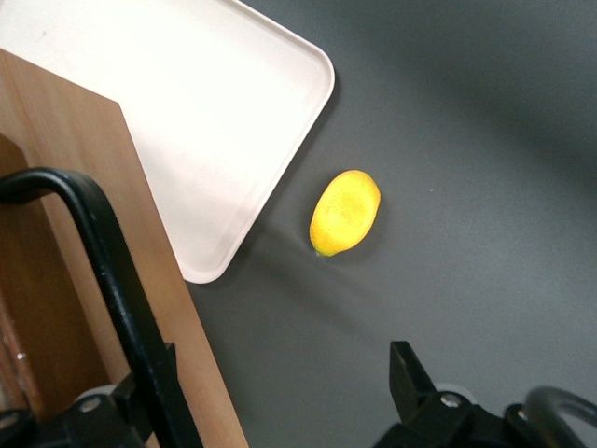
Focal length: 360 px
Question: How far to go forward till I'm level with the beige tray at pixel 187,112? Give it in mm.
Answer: ~235 millimeters

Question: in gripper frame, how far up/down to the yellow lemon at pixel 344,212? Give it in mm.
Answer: up by 42 millimeters

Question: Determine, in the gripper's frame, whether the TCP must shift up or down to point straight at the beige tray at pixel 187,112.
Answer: up

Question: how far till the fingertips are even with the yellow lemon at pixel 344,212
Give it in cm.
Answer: ~17.2 centimeters

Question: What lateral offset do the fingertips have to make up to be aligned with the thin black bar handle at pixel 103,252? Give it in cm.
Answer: left by 5.0 centimeters

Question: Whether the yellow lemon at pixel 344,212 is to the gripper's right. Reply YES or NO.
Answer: YES

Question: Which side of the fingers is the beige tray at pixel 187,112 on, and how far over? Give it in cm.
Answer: left by 11.1 centimeters

